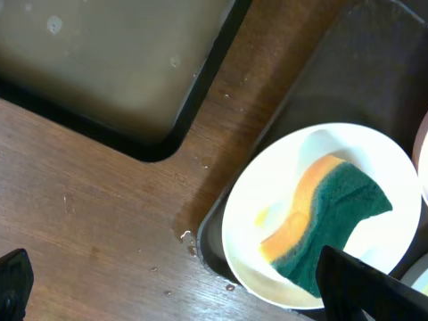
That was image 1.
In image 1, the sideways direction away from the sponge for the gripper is left.
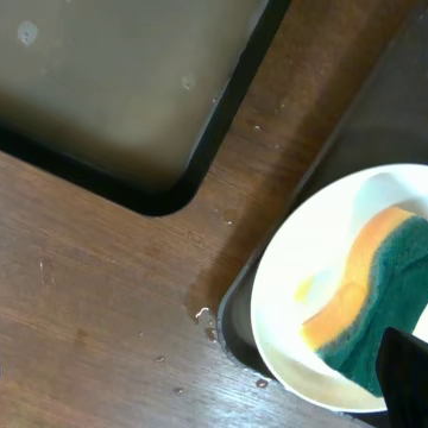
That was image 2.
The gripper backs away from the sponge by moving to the left.
